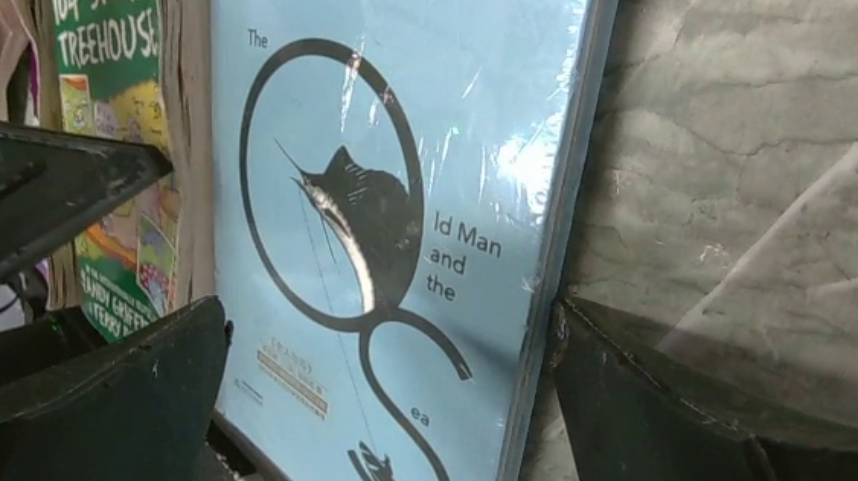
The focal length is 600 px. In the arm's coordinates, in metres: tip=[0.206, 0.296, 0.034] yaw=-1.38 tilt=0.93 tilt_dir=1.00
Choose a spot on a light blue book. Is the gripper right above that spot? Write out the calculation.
Light blue book: pixel (412, 29)
Going straight down, the gripper lands at: (433, 296)
Error right in the image ≈ -0.009 m
Error up in the image ≈ 0.068 m
Image right, in the arm's axes = (cos(yaw), sin(yaw)) = (cos(-1.38), sin(-1.38)) = (0.190, -0.982)
Image up, in the arm's axes = (-sin(yaw), cos(yaw)) = (0.982, 0.190)
Move = error right · image right + error up · image up = -0.009 · (0.190, -0.982) + 0.068 · (0.982, 0.190) = (0.065, 0.022) m
New position = tip + move = (0.206, 0.296) + (0.065, 0.022) = (0.271, 0.318) m
Distance to move = √(0.065² + 0.022²) = 0.069 m
Lined up (within 0.02 m)? 0.069 ≥ 0.02, so no
